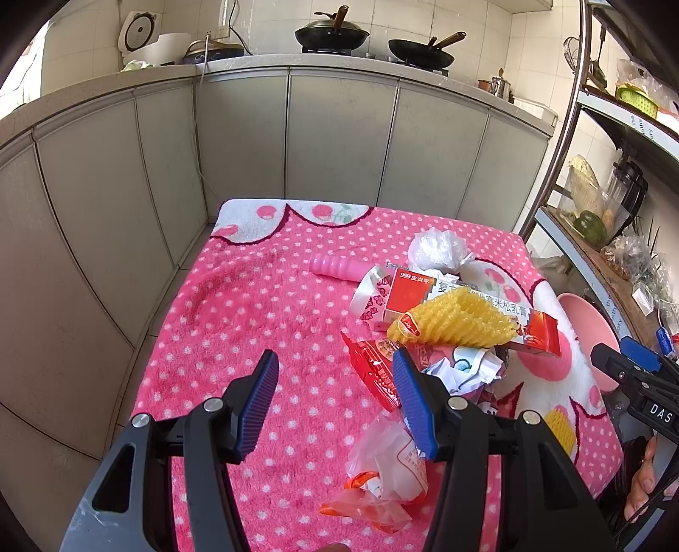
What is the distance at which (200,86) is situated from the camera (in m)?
0.650

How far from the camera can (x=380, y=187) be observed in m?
1.022

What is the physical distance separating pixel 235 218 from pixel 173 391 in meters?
0.247

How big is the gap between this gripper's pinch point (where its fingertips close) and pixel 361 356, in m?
0.058

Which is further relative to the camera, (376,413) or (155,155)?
(155,155)

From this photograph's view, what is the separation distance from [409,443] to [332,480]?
0.061 m

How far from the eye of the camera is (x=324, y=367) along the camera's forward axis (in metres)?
0.212

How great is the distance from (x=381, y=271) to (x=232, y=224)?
215 millimetres

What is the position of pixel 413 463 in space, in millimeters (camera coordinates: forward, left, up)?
(129, -46, -105)

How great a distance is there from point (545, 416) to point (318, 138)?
1.016 m

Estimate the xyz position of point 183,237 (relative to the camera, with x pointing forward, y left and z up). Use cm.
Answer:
(88.4, 59.5, 19.8)

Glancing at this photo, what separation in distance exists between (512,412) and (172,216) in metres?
1.019

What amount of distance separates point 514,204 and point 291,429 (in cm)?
136.7

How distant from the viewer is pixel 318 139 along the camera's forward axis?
2.859 feet

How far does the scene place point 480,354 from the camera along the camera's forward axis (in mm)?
141

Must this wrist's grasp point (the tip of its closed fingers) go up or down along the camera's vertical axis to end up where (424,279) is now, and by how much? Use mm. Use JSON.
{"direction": "up", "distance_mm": 42}

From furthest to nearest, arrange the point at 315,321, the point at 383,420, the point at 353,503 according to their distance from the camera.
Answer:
the point at 315,321 → the point at 383,420 → the point at 353,503

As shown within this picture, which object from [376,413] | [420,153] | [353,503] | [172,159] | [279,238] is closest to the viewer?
[353,503]

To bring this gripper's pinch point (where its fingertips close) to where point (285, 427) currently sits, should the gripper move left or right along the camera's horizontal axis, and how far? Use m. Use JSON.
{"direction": "left", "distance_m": 0.037}

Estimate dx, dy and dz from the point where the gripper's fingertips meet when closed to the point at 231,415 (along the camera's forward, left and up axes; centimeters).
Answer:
(-6.0, 3.3, -0.5)

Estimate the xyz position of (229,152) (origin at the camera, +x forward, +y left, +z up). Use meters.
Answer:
(0.877, 0.426, 0.540)

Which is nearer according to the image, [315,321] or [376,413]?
[376,413]

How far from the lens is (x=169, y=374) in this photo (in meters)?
0.178

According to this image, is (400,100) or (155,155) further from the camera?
(400,100)

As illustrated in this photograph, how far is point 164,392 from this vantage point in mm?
166

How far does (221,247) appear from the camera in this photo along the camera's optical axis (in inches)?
11.77

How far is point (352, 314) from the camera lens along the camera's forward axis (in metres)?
0.256
